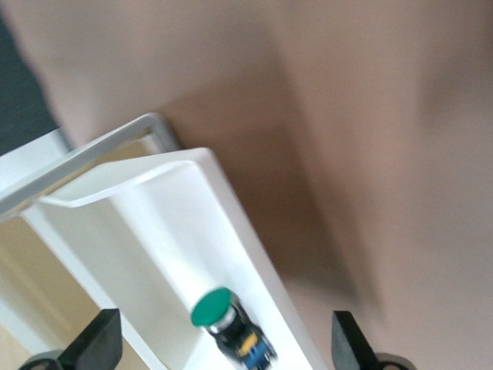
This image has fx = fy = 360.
Sideways distance, fingertips to the green-capped button at [210, 310]? Roughly is fine. Spell it out.
Left by twenty-three millimetres.
how far do I still have to push forward to be even with the green-capped button at [210, 310]
Roughly is fine. Spell it out.
One hundred thirty-eight millimetres.
